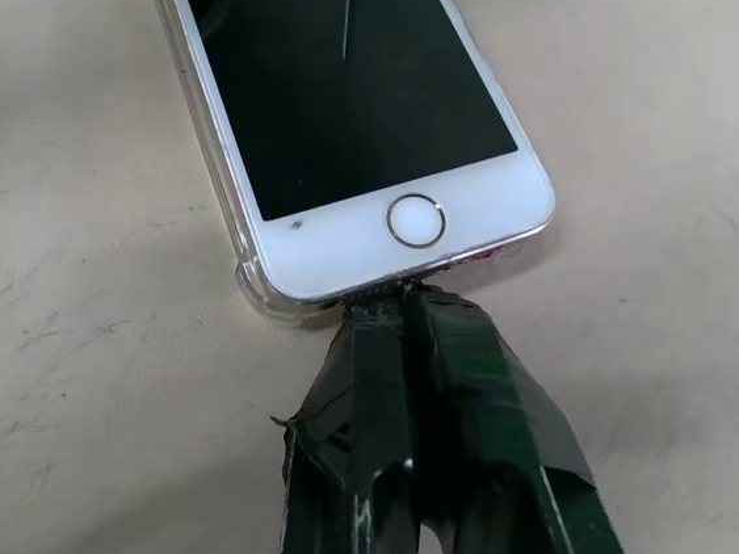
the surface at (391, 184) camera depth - 3.8 inches
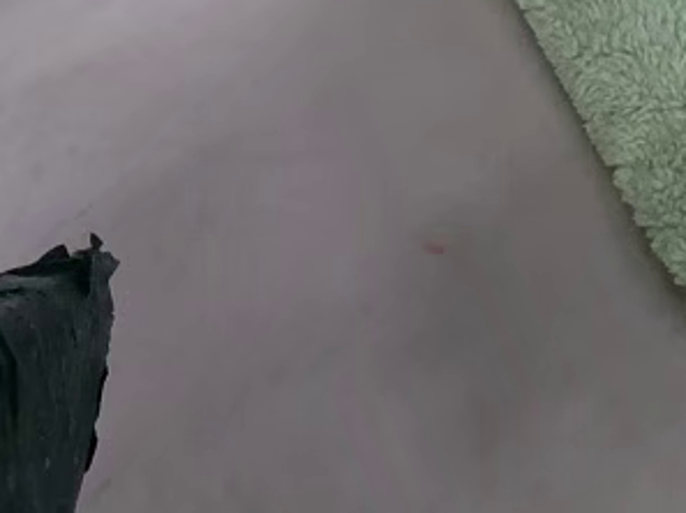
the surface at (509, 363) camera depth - 6.6 inches
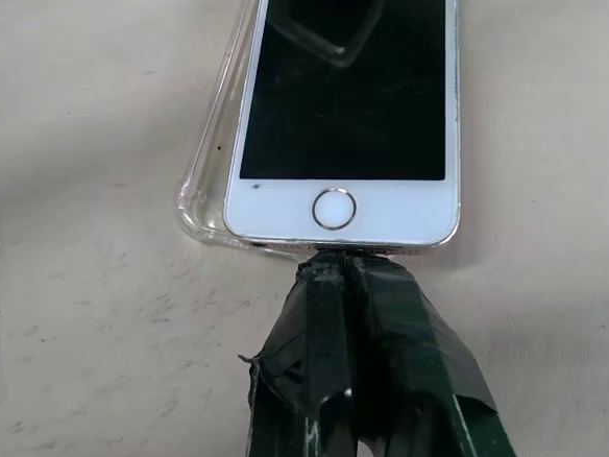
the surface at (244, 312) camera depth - 4.3 inches
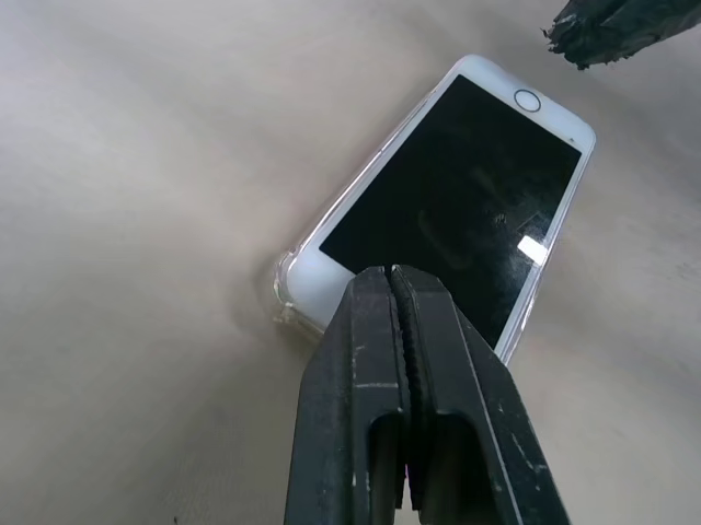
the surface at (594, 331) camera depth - 5.0 inches
